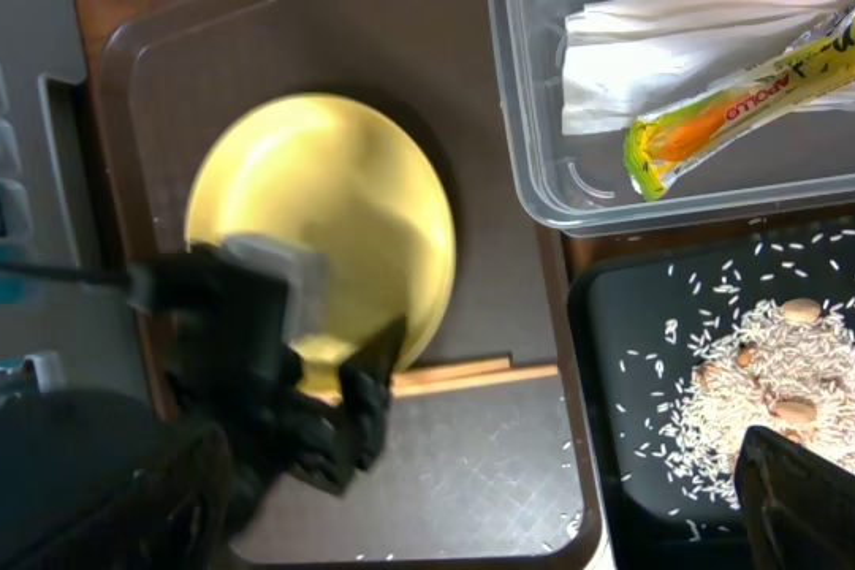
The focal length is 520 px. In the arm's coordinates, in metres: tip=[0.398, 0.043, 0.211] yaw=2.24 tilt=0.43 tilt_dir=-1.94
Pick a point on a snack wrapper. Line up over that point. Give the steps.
Snack wrapper: at (680, 133)
Going straight down, the gripper lands at: (560, 323)
Error right in the image ≈ 0.059 m
Error up in the image ≈ 0.101 m
Image right, in the arm's axes = (cos(yaw), sin(yaw)) = (cos(2.24), sin(2.24)) = (-0.620, 0.784)
Image up, in the arm's axes = (-sin(yaw), cos(yaw)) = (-0.784, -0.620)
Move = error right × image right + error up × image up = 0.059 × (-0.620, 0.784) + 0.101 × (-0.784, -0.620) = (-0.116, -0.016) m
New position = tip + move = (0.398, 0.043) + (-0.116, -0.016) = (0.282, 0.027) m
Length of the move = √((-0.116)² + (-0.016)²) = 0.117 m
Lined up to begin with (within 0.02 m)? 0.117 ≥ 0.02, so no
